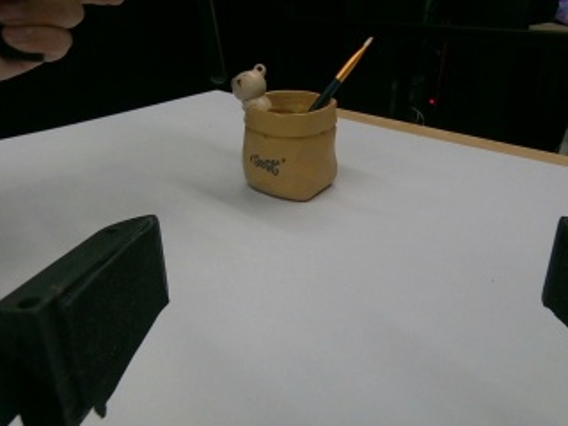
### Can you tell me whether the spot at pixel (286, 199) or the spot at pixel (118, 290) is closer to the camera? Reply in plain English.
The spot at pixel (118, 290) is nearer the lens.

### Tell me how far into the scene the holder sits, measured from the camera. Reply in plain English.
12.1 inches or so.

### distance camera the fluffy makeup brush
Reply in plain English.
This image doesn't seem to have a fluffy makeup brush in it.

